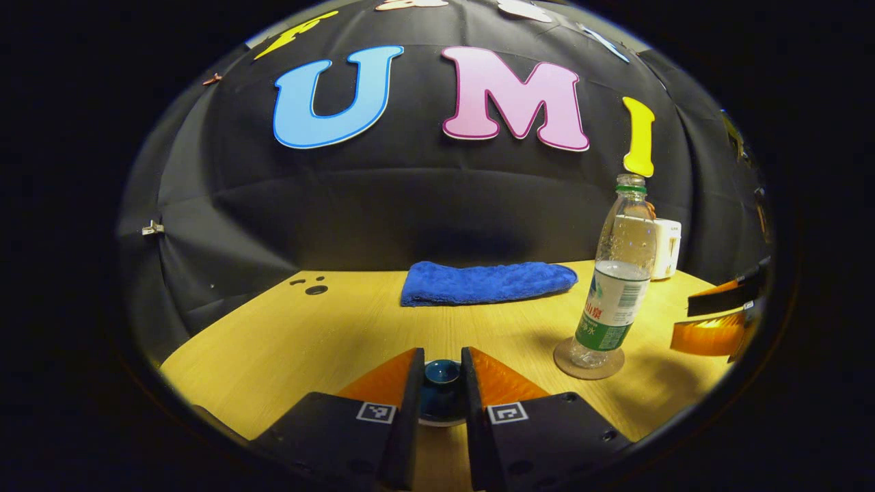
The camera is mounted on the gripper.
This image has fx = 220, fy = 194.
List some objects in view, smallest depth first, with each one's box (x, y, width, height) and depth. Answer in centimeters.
- clear plastic bottle: [569, 174, 87, 195]; 13.4 cm
- round wooden coaster: [554, 338, 71, 42]; 20.9 cm
- blue towel: [401, 262, 177, 44]; 44.3 cm

